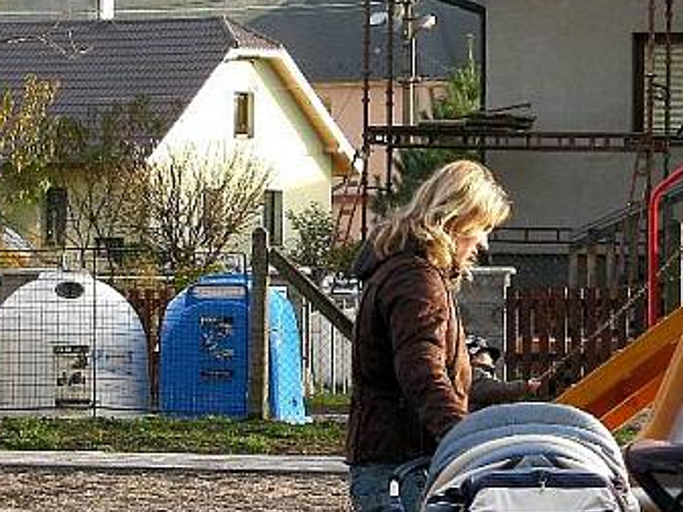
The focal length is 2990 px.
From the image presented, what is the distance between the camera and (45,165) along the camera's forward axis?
56.1 metres

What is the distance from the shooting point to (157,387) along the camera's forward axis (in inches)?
1353

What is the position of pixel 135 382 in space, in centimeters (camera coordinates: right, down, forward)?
(-239, 147, 3472)

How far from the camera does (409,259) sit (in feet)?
27.7

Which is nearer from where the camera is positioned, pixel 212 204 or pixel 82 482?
pixel 82 482

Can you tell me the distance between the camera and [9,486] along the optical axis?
76.1ft

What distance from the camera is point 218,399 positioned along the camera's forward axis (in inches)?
1277

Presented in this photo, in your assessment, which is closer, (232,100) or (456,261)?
(456,261)

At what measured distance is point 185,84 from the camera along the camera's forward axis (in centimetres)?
6737

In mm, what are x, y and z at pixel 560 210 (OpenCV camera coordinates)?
(3266, -684, 44687)

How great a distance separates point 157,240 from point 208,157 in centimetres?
1263

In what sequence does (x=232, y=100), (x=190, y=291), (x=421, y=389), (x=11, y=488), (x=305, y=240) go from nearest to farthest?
(x=421, y=389) < (x=11, y=488) < (x=190, y=291) < (x=305, y=240) < (x=232, y=100)

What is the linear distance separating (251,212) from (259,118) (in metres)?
17.5

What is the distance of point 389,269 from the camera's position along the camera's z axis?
8453 millimetres

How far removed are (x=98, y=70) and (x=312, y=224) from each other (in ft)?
41.2

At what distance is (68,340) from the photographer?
115ft

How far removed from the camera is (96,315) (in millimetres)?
34683

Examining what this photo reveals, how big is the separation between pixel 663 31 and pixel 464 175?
3545cm

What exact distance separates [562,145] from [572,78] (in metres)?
1.41

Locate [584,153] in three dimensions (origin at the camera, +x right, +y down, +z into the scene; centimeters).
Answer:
(361, -153, 4441)

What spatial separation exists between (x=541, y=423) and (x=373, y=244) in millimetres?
944

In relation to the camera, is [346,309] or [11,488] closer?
[11,488]

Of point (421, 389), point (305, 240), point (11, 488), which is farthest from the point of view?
point (305, 240)
